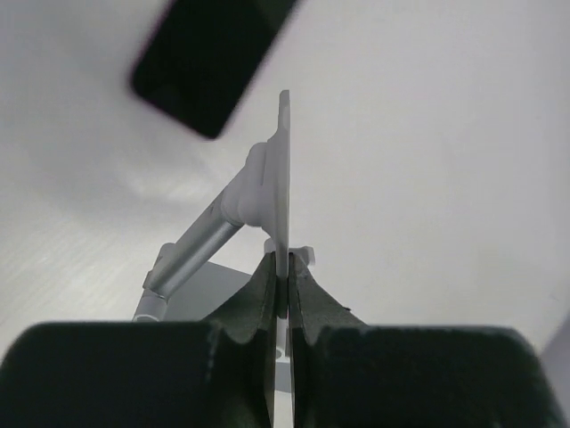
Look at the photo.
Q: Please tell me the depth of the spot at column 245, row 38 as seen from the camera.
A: around 9.3 in
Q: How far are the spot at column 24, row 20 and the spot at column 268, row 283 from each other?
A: around 7.8 in
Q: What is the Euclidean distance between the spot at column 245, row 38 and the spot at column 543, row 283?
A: around 26.4 in
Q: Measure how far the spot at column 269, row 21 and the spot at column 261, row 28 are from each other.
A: around 0.3 in
